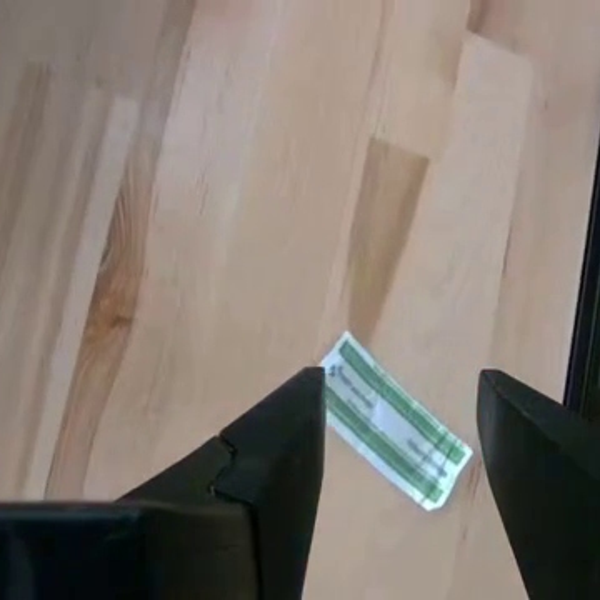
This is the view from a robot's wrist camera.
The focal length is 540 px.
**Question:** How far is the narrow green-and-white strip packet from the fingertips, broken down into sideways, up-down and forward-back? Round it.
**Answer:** 0.00 m to the left, 0.07 m down and 0.11 m forward to get there.

